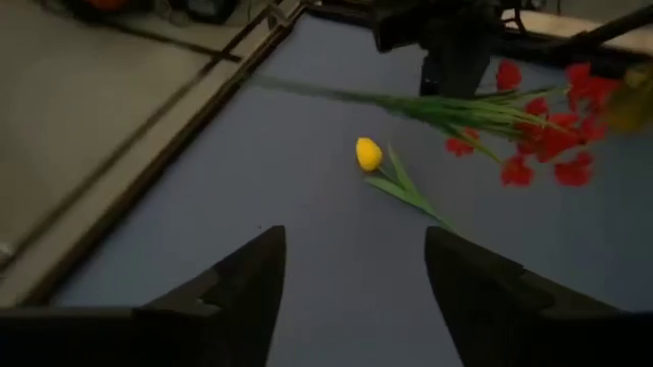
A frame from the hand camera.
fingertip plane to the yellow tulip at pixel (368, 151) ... 0.36 m.
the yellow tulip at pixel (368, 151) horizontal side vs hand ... Right.
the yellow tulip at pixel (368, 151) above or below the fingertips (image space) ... Above.
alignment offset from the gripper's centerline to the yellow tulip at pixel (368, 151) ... Right: 0.04 m; down: 0.06 m.
